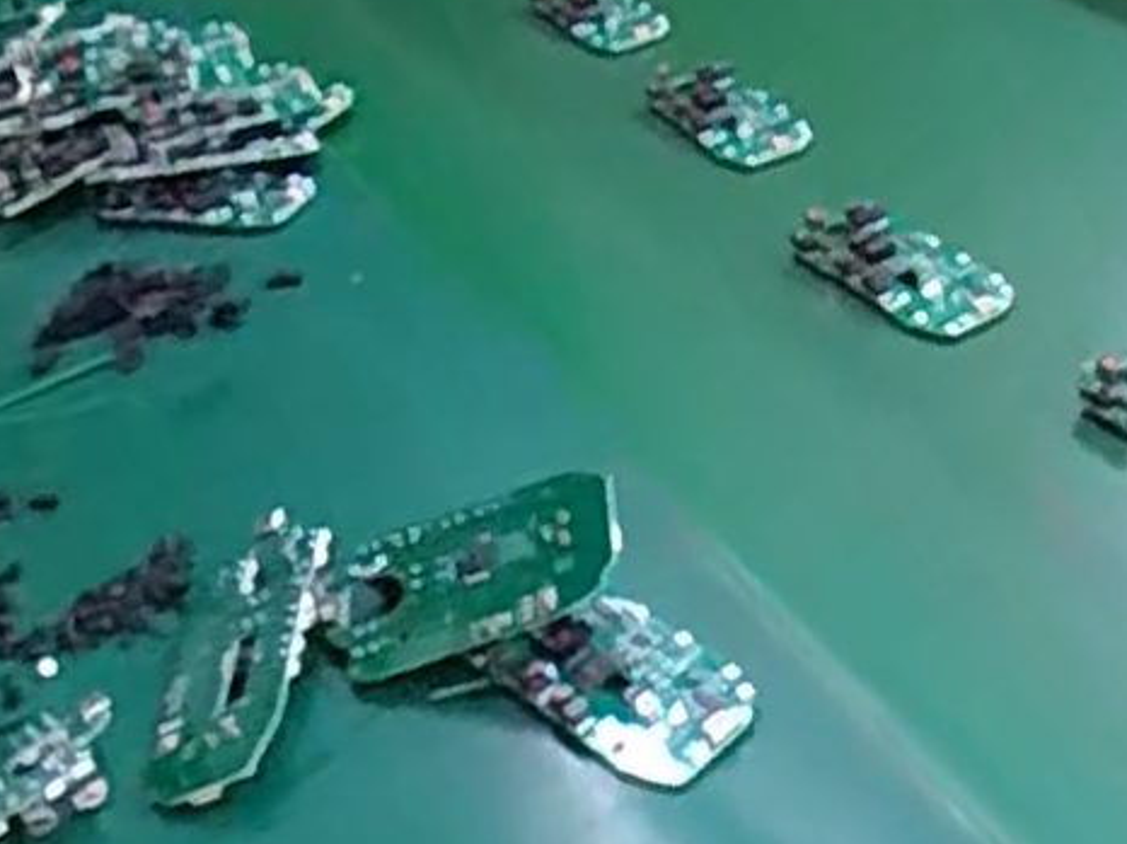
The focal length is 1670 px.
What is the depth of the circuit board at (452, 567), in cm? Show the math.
Endpoints: (320, 633), (618, 527)
Physical size ≈ 9.2 cm
Apparent size = √((618 - 320)² + (633 - 527)²) = 316 px
Distance from the camera = focal length × physical size / apparent size = 1670 × 9.2 / 316 = 48.6 cm
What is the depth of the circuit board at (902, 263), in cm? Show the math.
Endpoints: (805, 211), (999, 321)
Physical size ≈ 8.6 cm
Apparent size = √((999 - 805)² + (321 - 211)²) = 223 px
Distance from the camera = focal length × physical size / apparent size = 1670 × 8.6 / 223 = 64.4 cm
